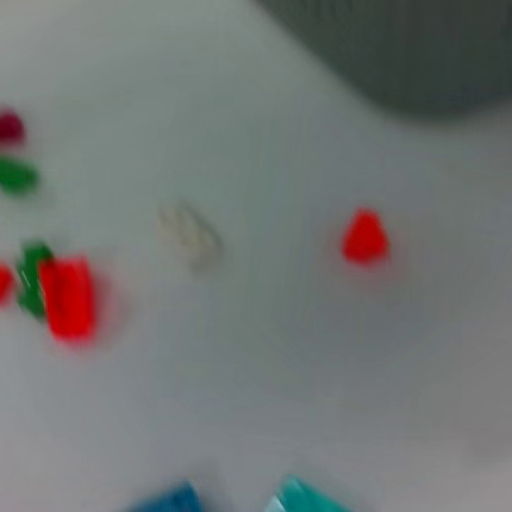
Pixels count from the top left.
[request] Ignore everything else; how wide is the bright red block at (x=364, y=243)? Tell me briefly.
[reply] The bright red block at (x=364, y=243) is roughly 1.6 cm across.
